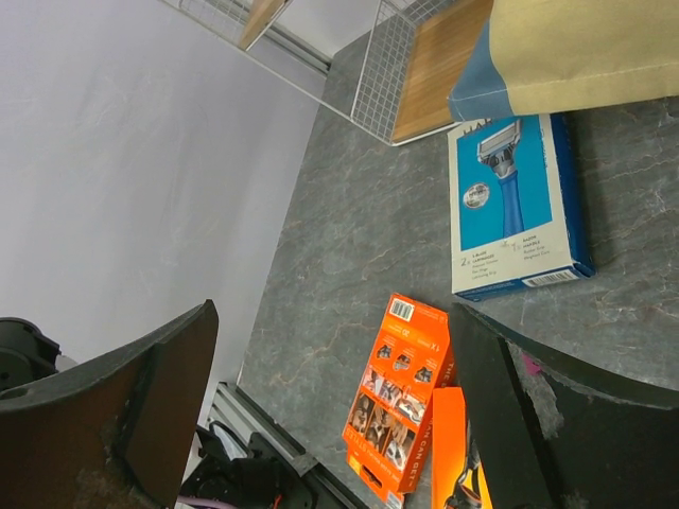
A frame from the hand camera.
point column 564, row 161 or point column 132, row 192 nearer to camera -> point column 564, row 161
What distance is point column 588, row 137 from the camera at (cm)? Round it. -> 36
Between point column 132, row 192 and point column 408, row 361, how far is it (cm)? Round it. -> 59
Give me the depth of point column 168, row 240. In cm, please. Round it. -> 77
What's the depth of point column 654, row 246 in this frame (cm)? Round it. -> 30
